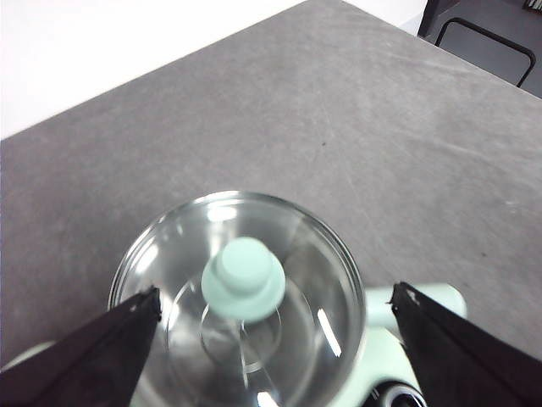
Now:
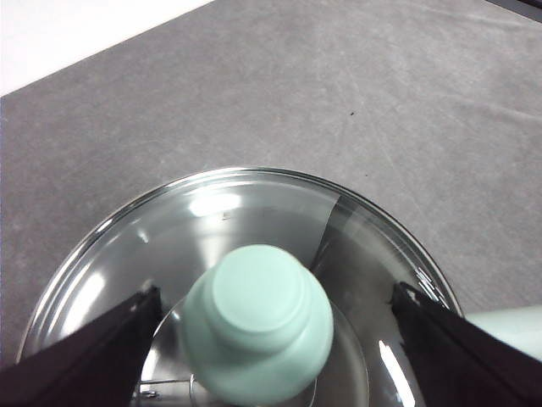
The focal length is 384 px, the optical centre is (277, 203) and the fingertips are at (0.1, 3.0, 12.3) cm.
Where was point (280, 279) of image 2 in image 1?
[257, 254]
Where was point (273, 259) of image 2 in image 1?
[254, 244]
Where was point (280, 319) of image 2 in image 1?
[256, 273]
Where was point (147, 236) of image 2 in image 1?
[182, 231]
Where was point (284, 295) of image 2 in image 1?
[259, 262]
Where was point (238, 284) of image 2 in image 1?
[235, 256]
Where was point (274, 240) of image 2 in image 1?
[256, 237]
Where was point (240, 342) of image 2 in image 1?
[236, 284]
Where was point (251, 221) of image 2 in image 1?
[243, 226]
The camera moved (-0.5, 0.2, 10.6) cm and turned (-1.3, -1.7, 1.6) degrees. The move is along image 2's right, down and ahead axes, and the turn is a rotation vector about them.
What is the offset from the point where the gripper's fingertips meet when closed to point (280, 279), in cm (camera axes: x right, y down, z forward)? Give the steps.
Same point in image 1: (257, 254)
Lens distortion: small
With the camera's turn undone = (257, 254) rotated by (1.3, 1.7, -1.6) degrees = (270, 245)
Parallax in y = 245 - 279 = -34 px
Pixels from centre = 245 - 203 = 42 px
Depth = (focal length * move down - pixels from centre * move ahead) / parallax = (384 * 0.2 - 42 * 10.6) / (-34) = (76.8 - 445.2) / (-34) = -368.4 / (-34) = 10.8 cm
Right of the camera = (x - centre x) * depth / focal length = (280 - 277) * 10.8 / 384 = 0.1 cm
Down from the camera = (y - centre y) * depth / focal length = (279 - 203) * 10.8 / 384 = 2.1 cm
From the fingertips = (right, down, depth) - fingertips = (0.1, 2.1, 10.8) - (0.1, 3.0, 12.3) = (0.0, -0.9, -1.5) cm
Between the fingers? maybe
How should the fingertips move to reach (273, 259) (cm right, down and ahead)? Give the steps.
Same point in image 1: (254, 244)
Lens distortion: small
With the camera's turn undone = (254, 244) rotated by (1.3, 1.7, -1.6) degrees = (266, 236)
Parallax in y = 236 - 259 = -23 px
Pixels from centre = 236 - 203 = 33 px
Depth = (focal length * move down - pixels from centre * move ahead) / parallax = (384 * 0.2 - 33 * 10.6) / (-23) = (76.8 - 349.8) / (-23) = -273 / (-23) = 11.9 cm
Right of the camera = (x - centre x) * depth / focal length = (273 - 277) * 11.9 / 384 = -0.1 cm
Down from the camera = (y - centre y) * depth / focal length = (259 - 203) * 11.9 / 384 = 1.7 cm
From the fingertips = (right, down, depth) - fingertips = (-0.1, 1.7, 11.9) - (0.1, 3.0, 12.3) = (-0.2, -1.3, -0.4) cm
Between the fingers? maybe
